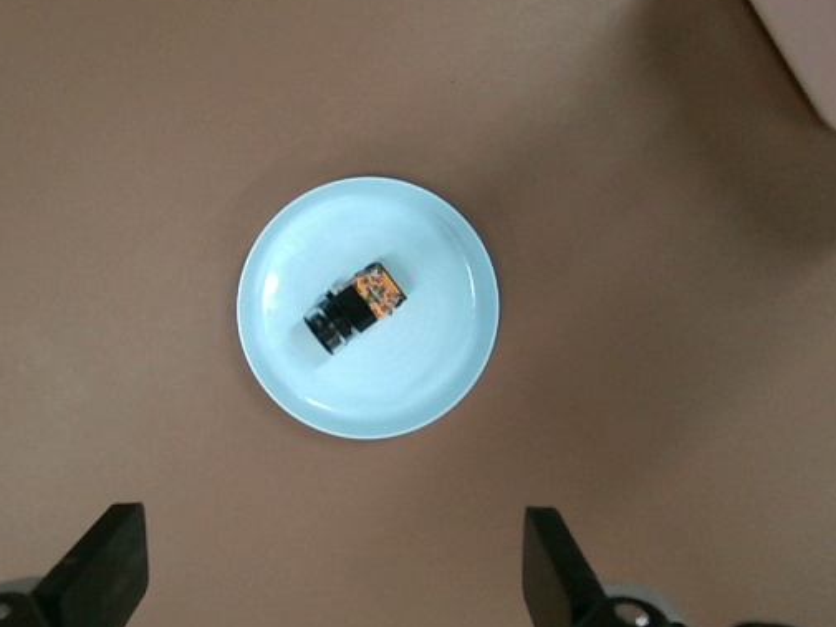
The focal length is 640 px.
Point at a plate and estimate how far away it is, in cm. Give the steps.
Pixel: (401, 374)
Opposite edges: (275, 401), (461, 215)
Apparent size = sqrt((461 - 275)^2 + (401 - 215)^2) = 263 px
Real size: about 18.7 cm
Depth = focal length * real size / apparent size = 640 * 18.7 / 263 = 45.5 cm
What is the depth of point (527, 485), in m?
0.498
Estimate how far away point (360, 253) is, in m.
0.463
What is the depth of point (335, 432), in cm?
46.2
